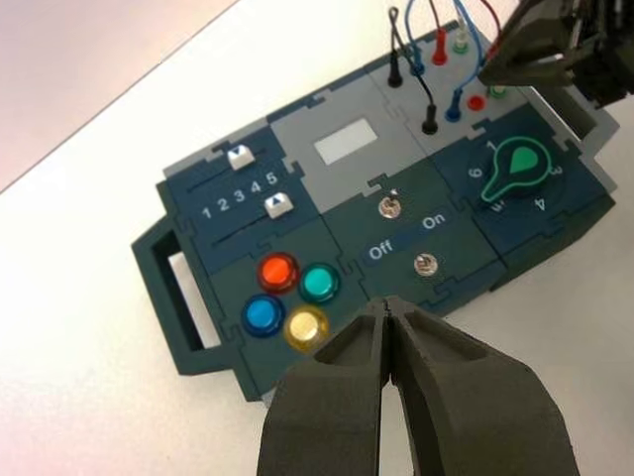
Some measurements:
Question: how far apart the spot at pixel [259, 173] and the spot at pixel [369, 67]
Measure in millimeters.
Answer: ~137 mm

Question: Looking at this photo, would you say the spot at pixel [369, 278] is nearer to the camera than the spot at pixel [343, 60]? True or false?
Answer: true

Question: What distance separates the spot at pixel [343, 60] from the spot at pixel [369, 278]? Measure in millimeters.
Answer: ~270 mm

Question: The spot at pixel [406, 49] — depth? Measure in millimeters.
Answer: ~378 mm

